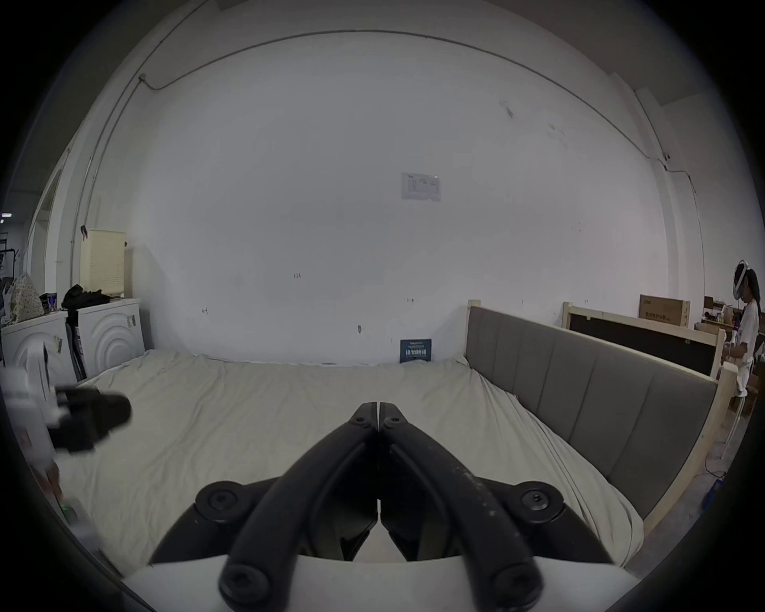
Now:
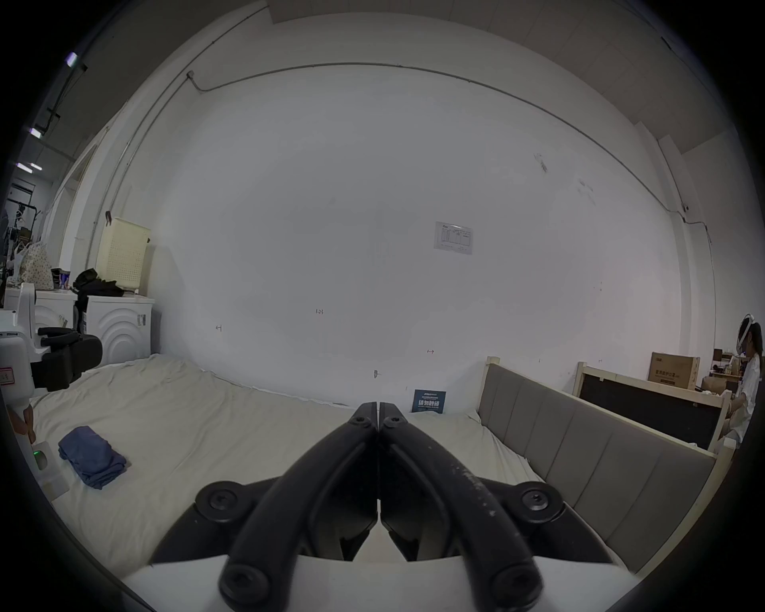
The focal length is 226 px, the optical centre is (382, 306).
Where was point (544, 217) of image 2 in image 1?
[513, 161]
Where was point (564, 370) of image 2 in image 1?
[550, 310]
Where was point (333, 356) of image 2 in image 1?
[316, 317]
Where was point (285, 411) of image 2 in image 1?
[276, 377]
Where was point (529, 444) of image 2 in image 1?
[515, 379]
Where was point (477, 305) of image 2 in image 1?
[451, 250]
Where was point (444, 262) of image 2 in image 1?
[413, 211]
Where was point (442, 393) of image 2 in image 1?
[428, 341]
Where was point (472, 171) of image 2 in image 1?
[434, 122]
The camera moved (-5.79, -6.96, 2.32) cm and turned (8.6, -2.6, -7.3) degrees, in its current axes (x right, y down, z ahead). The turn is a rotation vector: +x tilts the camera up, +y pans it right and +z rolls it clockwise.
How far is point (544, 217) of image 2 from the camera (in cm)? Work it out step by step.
Same point in image 1: (513, 161)
Lens distortion: too large to triangulate
Depth by eye ≈ 121.8 cm
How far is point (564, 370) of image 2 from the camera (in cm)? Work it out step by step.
Same point in image 1: (550, 310)
Lens distortion: too large to triangulate
Depth by eye ≈ 118.6 cm
